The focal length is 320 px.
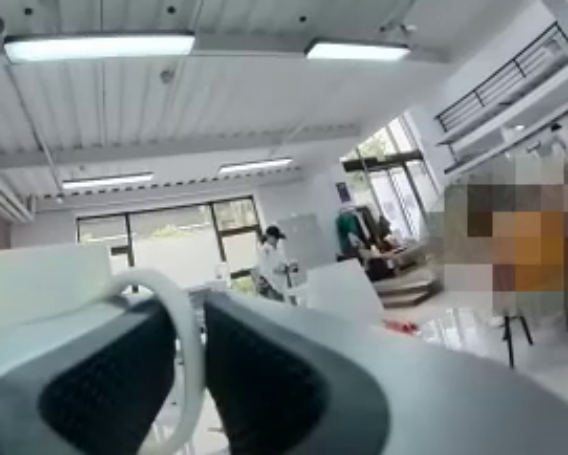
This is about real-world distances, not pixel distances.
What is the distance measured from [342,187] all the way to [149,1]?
5.603 meters

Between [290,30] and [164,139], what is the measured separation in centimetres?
213.1

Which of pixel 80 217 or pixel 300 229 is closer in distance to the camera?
pixel 80 217

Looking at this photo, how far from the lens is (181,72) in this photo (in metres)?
2.524

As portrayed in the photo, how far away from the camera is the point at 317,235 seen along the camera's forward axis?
6.475 meters

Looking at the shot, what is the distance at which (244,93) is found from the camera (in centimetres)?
325.1

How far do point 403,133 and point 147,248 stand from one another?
6163mm

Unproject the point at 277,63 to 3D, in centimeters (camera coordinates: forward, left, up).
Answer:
(292.1, -0.3, 161.4)

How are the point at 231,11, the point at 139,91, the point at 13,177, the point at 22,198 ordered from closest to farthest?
the point at 231,11, the point at 139,91, the point at 13,177, the point at 22,198

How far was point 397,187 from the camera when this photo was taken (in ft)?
23.570

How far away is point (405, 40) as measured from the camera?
10.603 feet

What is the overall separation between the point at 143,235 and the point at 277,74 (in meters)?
3.681

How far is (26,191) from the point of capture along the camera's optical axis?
390.7 cm

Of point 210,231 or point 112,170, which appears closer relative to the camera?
point 112,170

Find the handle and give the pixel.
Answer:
[187, 370]

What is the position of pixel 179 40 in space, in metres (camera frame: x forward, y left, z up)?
(1.670, 0.618, 1.165)

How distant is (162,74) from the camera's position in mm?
2456

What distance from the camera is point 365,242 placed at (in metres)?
6.795
